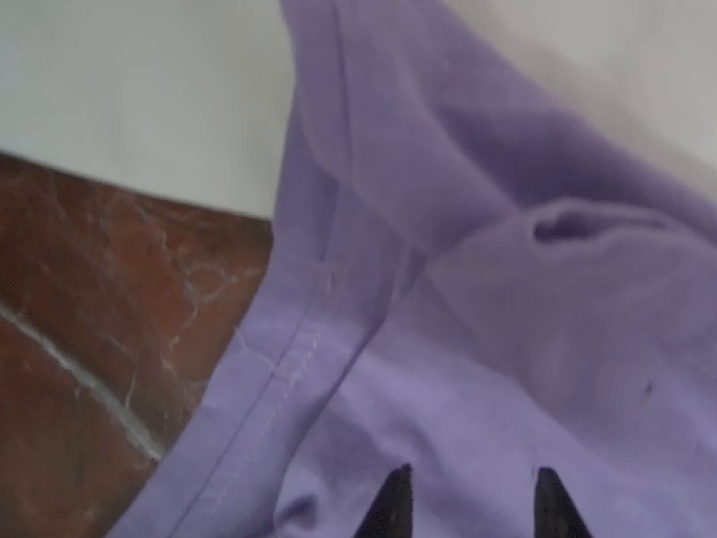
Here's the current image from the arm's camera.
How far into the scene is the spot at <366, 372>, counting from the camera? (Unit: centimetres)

Depth: 12.2cm.

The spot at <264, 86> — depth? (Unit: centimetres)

About 9.6cm from the camera.

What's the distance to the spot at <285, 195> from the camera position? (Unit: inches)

4.3in from the camera.

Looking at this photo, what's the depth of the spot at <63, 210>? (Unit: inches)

Close to 5.6in.

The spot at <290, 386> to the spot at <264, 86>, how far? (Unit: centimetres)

7.4cm

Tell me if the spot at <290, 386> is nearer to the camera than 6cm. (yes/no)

No

